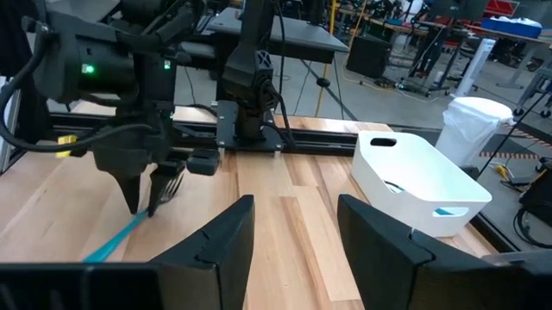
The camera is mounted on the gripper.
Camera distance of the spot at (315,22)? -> 1.187 metres
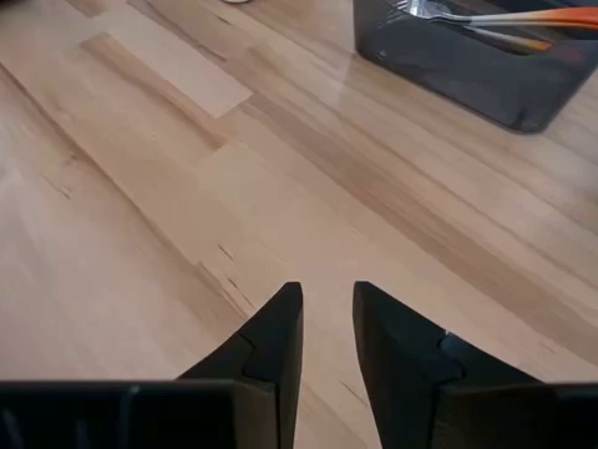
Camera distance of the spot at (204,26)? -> 0.390 metres
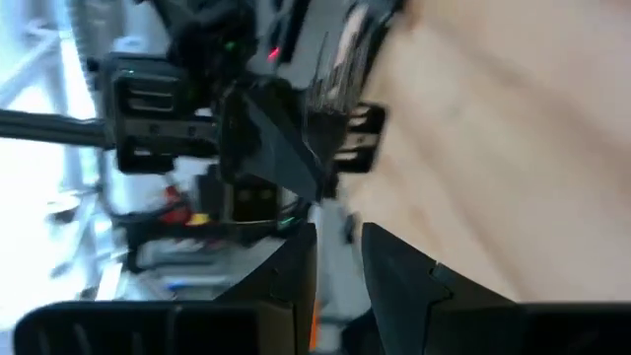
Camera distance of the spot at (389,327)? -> 0.082 metres
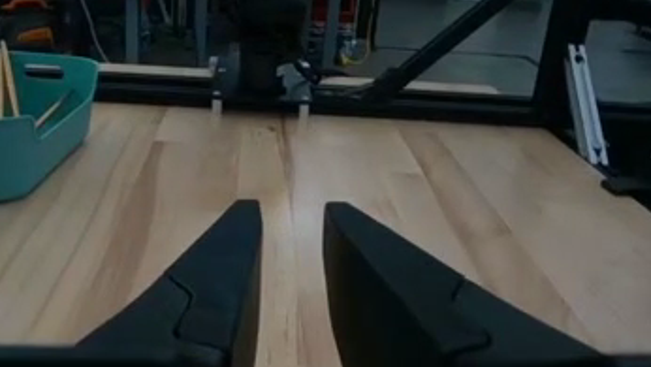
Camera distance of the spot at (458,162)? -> 0.662 metres
